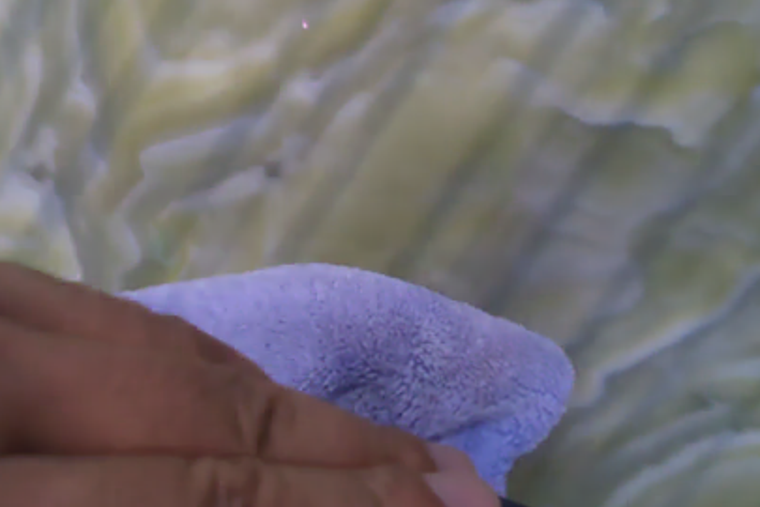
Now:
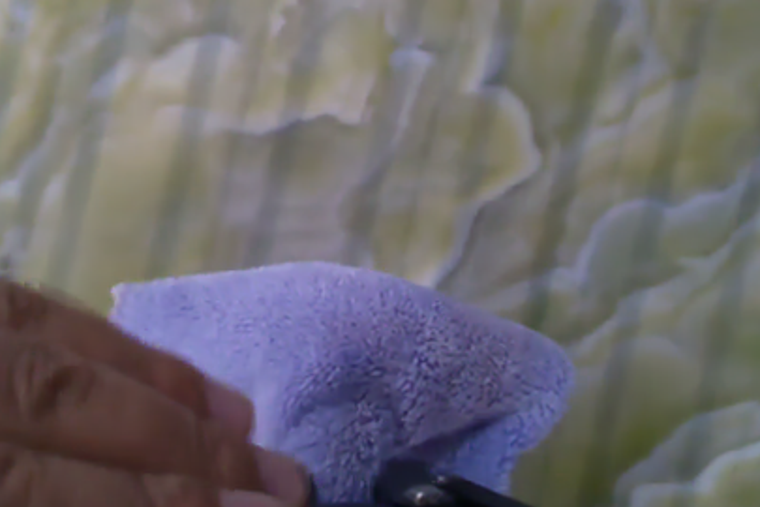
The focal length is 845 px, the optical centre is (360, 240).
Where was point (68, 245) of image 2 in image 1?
[346, 172]
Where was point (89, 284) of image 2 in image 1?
[346, 223]
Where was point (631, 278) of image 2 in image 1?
out of view
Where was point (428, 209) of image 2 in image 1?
[715, 259]
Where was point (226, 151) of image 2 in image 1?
[545, 129]
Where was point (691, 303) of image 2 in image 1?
out of view
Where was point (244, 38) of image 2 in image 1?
[617, 13]
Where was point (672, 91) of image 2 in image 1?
out of view
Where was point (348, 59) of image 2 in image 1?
[709, 77]
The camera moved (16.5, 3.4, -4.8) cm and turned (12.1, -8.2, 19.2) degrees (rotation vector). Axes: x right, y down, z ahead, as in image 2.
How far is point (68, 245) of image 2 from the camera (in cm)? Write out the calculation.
Same point in image 1: (346, 172)
Lens distortion: small
With the camera's turn undone = (346, 172) rotated by (-12.1, 8.2, -19.2) degrees = (474, 336)
Shift in x = 474 - 68 = 406 px
Pixels from centre = 474 - 360 = 114 px
Depth = (focal length * move right - pixels from centre * move ahead) / shift = (845 * 16.5 - 114 * (-4.8)) / 406 = (13942.5 - (-547.2)) / 406 = 14489.7 / 406 = 35.7 cm
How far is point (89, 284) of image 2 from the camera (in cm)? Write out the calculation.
Same point in image 1: (346, 223)
Lens distortion: small
With the camera's turn undone = (346, 223) rotated by (-12.1, 8.2, -19.2) degrees = (492, 386)
Shift in x = 492 - 89 = 403 px
Pixels from centre = 492 - 360 = 132 px
Depth = (focal length * move right - pixels from centre * move ahead) / shift = (845 * 16.5 - 132 * (-4.8)) / 403 = (13942.5 - (-633.6)) / 403 = 14576.1 / 403 = 36.2 cm
